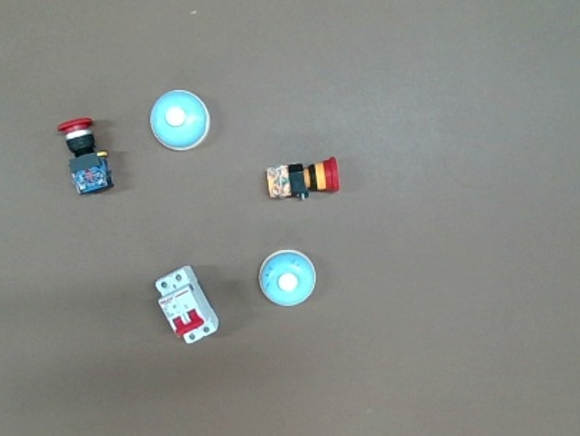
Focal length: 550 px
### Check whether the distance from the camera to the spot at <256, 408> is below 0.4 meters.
No

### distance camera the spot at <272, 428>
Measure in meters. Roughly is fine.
0.64

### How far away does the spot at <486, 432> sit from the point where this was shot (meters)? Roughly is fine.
0.65

